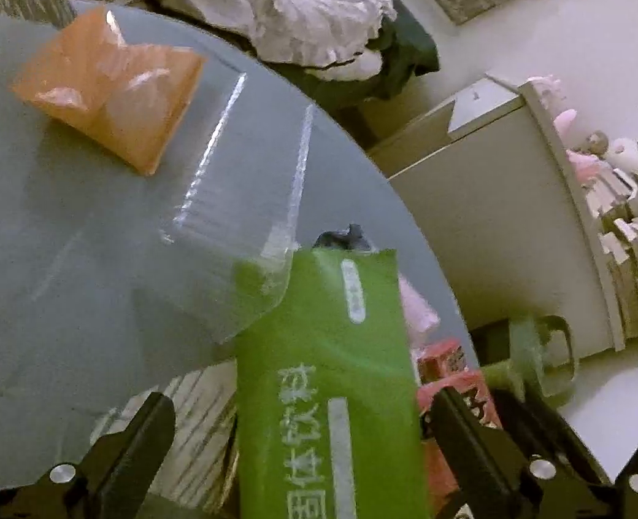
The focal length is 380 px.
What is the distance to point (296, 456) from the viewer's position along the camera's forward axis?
9.8 centimetres

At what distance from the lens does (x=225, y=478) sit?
0.380 feet

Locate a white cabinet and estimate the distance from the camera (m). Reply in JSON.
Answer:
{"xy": [489, 206], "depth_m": 0.643}

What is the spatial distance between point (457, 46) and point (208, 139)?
173.6 centimetres

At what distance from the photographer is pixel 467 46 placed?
1.449 meters

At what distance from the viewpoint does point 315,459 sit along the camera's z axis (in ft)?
0.318

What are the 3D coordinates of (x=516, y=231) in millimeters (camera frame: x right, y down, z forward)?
(373, -60, 642)

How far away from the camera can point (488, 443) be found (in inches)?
3.07

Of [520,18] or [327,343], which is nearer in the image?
[327,343]

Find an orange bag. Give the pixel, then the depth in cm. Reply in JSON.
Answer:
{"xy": [115, 89], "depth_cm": 11.9}

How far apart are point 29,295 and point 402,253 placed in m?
0.262

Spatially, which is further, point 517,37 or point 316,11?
point 517,37

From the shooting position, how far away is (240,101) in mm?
209

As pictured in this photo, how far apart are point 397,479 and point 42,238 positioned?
134 millimetres

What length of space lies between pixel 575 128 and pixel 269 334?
1.882 meters

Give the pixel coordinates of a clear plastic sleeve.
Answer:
[238, 218]

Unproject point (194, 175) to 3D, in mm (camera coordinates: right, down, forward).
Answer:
(-56, -39, 162)

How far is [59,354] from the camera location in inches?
3.56

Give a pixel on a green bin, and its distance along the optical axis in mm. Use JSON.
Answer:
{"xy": [538, 353], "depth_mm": 566}

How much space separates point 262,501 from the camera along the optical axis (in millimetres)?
92

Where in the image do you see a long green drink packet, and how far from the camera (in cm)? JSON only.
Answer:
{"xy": [336, 464], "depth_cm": 9.7}

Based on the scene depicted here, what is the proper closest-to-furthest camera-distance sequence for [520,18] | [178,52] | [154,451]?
[154,451]
[178,52]
[520,18]
